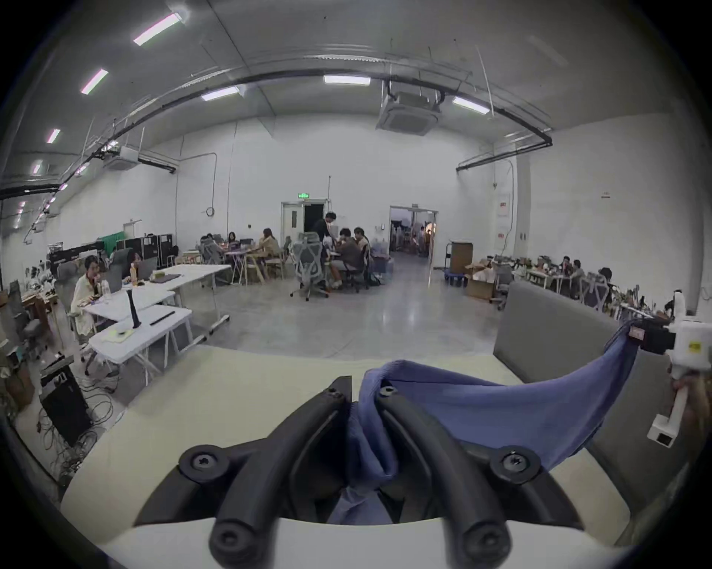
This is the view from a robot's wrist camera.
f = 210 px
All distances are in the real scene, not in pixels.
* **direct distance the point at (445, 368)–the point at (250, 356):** 1.1 meters
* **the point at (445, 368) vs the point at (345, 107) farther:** The point at (345, 107)
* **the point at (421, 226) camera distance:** 7.0 meters
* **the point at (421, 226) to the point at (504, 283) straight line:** 3.9 meters
